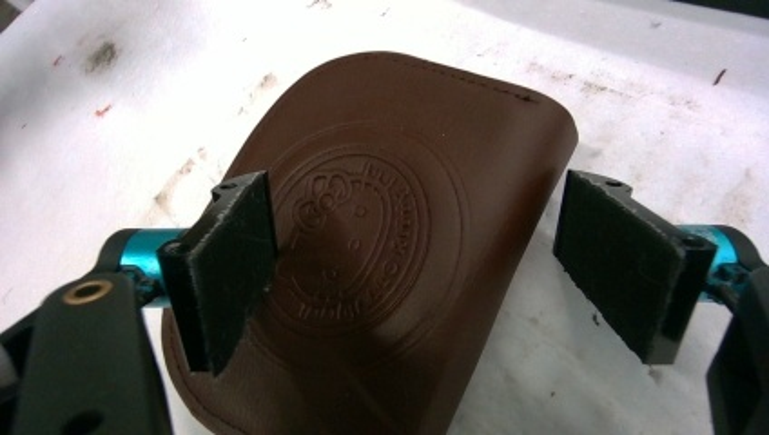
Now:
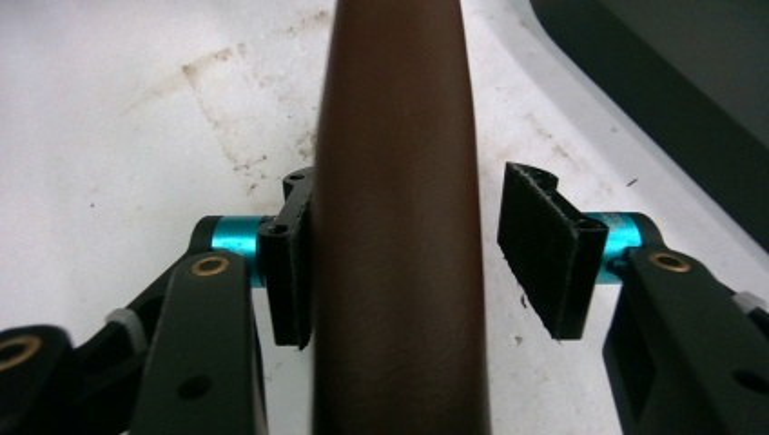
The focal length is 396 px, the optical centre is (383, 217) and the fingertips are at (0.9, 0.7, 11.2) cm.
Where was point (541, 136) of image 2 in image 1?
[559, 82]
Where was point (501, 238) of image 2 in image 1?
[559, 249]
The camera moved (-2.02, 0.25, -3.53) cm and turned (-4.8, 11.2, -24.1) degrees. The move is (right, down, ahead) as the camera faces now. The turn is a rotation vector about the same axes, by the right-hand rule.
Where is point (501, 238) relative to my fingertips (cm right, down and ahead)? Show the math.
In image 1: (559, 249)
Lens distortion: small
With the camera's turn undone = (559, 249) rotated by (4.8, -11.2, 24.1) degrees = (454, 265)
Shift in x = 454 - 501 = -47 px
Pixels from centre = 454 - 383 = 71 px
Depth = (focal length * move right - pixels from centre * move ahead) / shift = (396 * (-2.02) - 71 * (-3.53)) / (-47) = (-799.92 - (-250.63)) / (-47) = -549.29 / (-47) = 11.7 cm
Right of the camera = (x - centre x) * depth / focal length = (501 - 383) * 11.7 / 396 = 3.5 cm
Down from the camera = (y - centre y) * depth / focal length = (238 - 217) * 11.7 / 396 = 0.6 cm
From the fingertips = (right, down, depth) - fingertips = (3.5, 0.6, 11.7) - (0.9, 0.7, 11.2) = (2.6, -0.1, 0.5) cm
Between the fingers? maybe
